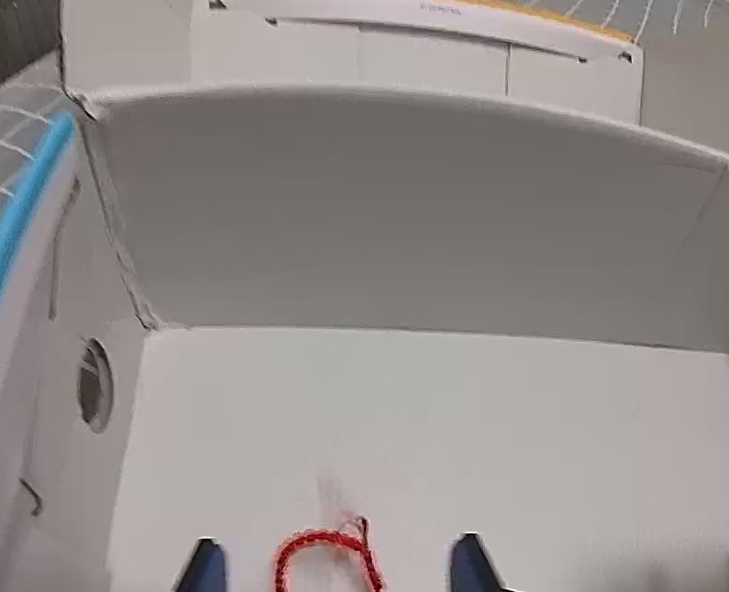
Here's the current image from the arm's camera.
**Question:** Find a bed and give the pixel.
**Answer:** I can't see the bed here.

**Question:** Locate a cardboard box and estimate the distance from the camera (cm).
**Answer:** (x=431, y=247), 22.3 cm

